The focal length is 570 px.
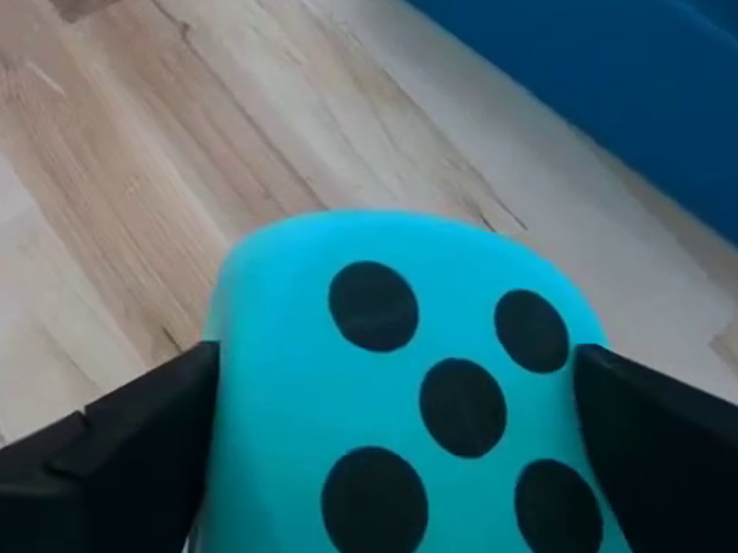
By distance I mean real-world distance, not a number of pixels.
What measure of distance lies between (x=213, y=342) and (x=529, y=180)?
0.481 feet

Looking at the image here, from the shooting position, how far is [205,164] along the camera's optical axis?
0.636 ft

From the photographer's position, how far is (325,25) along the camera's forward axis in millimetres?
218

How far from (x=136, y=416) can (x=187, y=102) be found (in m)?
0.156

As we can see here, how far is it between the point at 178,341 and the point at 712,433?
0.146m

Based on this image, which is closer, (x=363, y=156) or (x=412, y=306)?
(x=412, y=306)

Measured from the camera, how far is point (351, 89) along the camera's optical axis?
8.31 inches

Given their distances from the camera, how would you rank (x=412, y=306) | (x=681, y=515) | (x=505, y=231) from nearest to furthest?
1. (x=681, y=515)
2. (x=412, y=306)
3. (x=505, y=231)

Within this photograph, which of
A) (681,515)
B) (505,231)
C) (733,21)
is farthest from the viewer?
(733,21)

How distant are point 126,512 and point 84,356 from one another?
0.117 metres

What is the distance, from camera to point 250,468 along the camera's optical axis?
82 mm

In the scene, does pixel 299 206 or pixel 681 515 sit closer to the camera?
pixel 681 515

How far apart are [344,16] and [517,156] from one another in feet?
0.286

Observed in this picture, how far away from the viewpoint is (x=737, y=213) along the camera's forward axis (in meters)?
0.199

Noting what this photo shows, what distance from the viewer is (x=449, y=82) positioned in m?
0.218

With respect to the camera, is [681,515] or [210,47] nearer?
[681,515]

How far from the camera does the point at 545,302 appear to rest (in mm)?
107

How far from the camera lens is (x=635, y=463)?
0.284 feet

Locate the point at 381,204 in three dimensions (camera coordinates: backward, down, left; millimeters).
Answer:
(-199, -25, -4)

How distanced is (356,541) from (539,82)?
0.185 metres

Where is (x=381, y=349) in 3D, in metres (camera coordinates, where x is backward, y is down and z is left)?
(-0.094, 0.012, -0.002)

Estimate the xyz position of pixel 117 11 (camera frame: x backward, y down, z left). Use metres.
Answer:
(-0.207, -0.100, 0.095)

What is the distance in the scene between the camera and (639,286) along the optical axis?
8.00 inches
